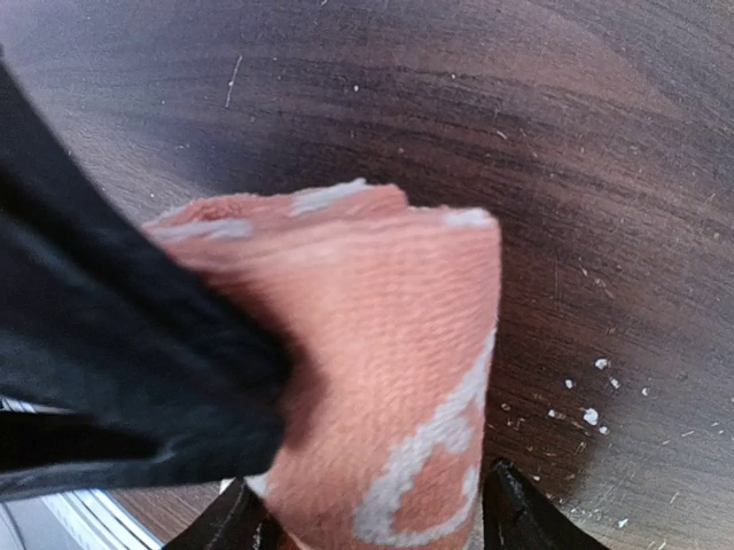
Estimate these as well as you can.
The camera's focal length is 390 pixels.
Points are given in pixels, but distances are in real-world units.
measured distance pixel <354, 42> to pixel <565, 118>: 6 centimeters
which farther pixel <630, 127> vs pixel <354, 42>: pixel <354, 42>
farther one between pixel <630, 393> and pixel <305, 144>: pixel <305, 144>
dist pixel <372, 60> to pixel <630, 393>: 12 centimeters
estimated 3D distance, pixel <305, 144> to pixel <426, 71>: 4 centimeters
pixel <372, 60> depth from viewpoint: 10 centimeters
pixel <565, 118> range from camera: 8 centimeters
